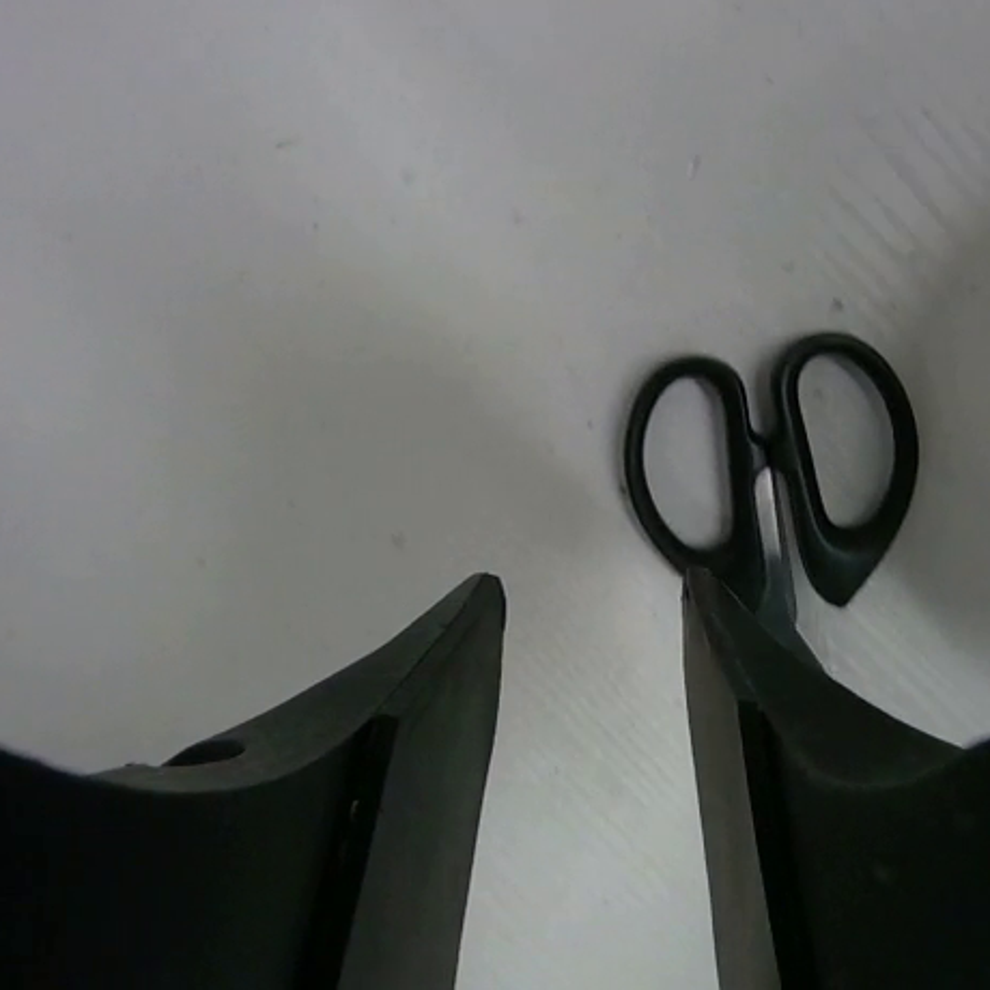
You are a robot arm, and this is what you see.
- What's the remaining forward stroke to the scissors @ column 769, row 463 in centimeters? Format: JSON
- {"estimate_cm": 4.3}
- Figure out whether the scissors @ column 769, row 463 lies left or right of the hand. Format: JSON
- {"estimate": "right"}
